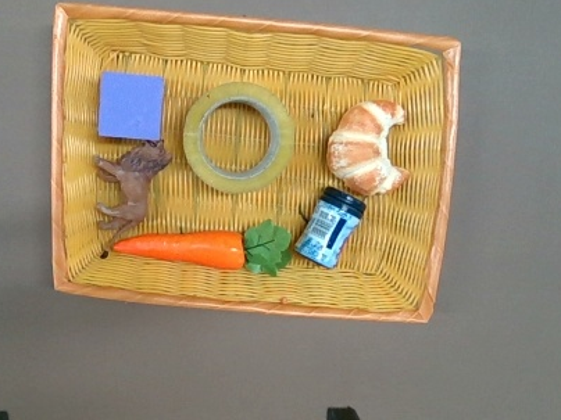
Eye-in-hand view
Prompt: Is the purple cube at [129, 110] too far for the gripper's fingertips, given they can travel 30 in at most? Write 1 for yes and 0 for no.
Response: 0

Prompt: The tape at [256, 96] is the destination. Which way should the croissant at [358, 161] be pushed: left or right?
Response: left

Prompt: How far should the croissant at [358, 161] move left/right, up/down and forward/back, in the camera's frame, to reach where the carrot at [217, 248] is? (Unit: inches)
Response: left by 5.6 / down by 3.5 / forward by 1.0

Prompt: If the goal is to widen the gap to the tape at [256, 96], should the gripper travel up or down in the image?
Response: down

